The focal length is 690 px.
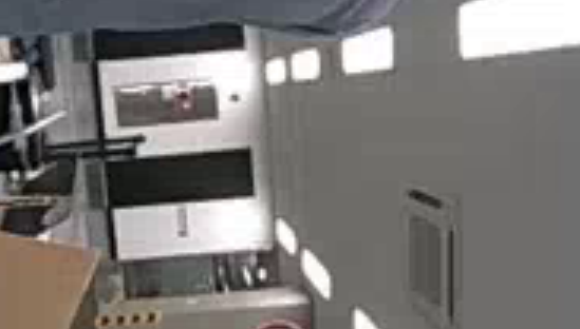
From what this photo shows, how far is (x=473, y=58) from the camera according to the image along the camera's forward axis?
12.136ft

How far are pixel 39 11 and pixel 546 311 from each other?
9.670ft

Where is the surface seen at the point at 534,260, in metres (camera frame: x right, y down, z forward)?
(1.068, 0.440, 3.263)

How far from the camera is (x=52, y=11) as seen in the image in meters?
0.723

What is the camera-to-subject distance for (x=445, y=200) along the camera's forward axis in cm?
414.4

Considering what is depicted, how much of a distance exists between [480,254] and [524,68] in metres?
1.049

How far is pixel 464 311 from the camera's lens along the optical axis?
3996 millimetres

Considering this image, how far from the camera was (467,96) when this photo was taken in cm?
380.0

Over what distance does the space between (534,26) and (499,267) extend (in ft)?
3.939

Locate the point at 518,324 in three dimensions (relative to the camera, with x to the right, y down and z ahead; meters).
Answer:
(1.065, 0.770, 3.443)

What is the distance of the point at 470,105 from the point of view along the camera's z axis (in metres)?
3.781

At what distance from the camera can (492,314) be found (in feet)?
12.041

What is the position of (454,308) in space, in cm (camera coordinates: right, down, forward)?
(92.4, 83.6, 410.6)

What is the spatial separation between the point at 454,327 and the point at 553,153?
146.2cm

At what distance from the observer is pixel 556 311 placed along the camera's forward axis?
312.0 cm

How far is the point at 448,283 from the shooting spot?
4158mm
